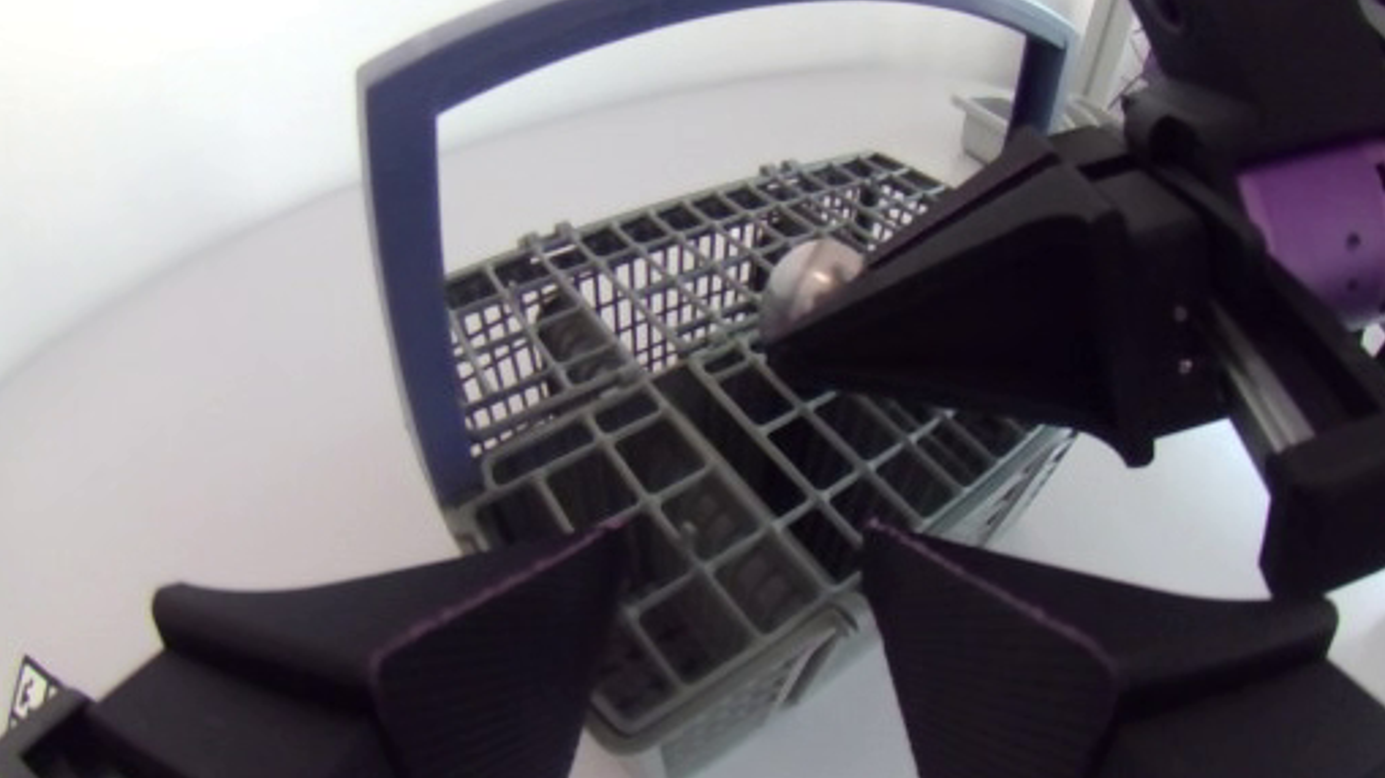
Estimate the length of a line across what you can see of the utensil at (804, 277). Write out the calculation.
Actual span ≈ 2.7 cm
Edges: (761, 312), (847, 244)
Span in the image = √((847 − 761)² + (312 − 244)²) = 110 px
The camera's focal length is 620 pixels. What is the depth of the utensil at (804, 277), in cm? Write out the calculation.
Distance from the camera = focal length × actual span ÷ span in the image = 620 × 2.7 ÷ 110 = 15.2 cm
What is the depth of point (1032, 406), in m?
0.115
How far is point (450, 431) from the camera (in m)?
0.109
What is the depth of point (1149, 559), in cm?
25.6
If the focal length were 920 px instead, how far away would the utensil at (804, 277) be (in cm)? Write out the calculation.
Distance from the camera = focal length × actual span ÷ span in the image = 920 × 2.7 ÷ 110 = 22.6 cm
